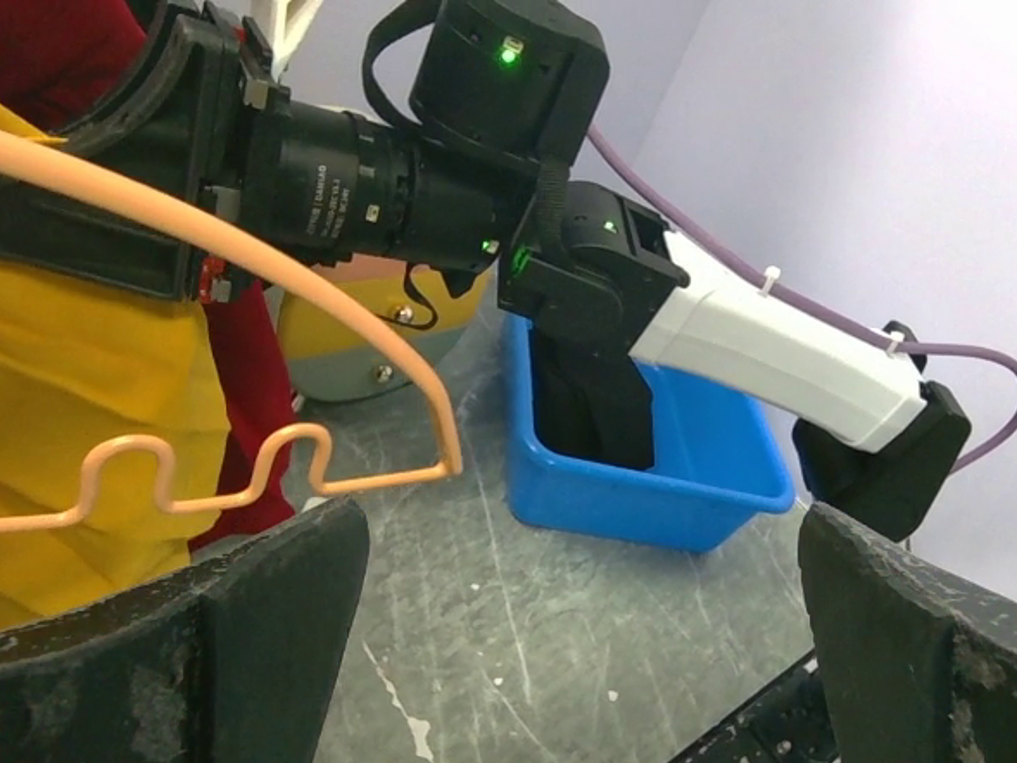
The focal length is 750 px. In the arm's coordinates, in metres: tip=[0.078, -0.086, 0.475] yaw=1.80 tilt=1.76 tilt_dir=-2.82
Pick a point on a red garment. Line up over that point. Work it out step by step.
Red garment: at (40, 50)
Going straight down, the gripper lands: below the image
Offset right in the image ~ -0.205 m
Offset up in the image ~ 0.188 m
Image right, in the arm's axes = (cos(yaw), sin(yaw)) = (cos(1.80), sin(1.80)) = (-0.227, 0.974)
Image up, in the arm's axes = (-sin(yaw), cos(yaw)) = (-0.974, -0.227)
Move = offset right * image right + offset up * image up = -0.205 * (-0.227, 0.974) + 0.188 * (-0.974, -0.227) = (-0.137, -0.242) m
Goal = tip + move = (0.078, -0.086) + (-0.137, -0.242) = (-0.059, -0.328) m
Length of the move = sqrt((-0.137)**2 + (-0.242)**2) = 0.278 m
Already lined up (within 0.02 m)? 0.278 >= 0.02, so no
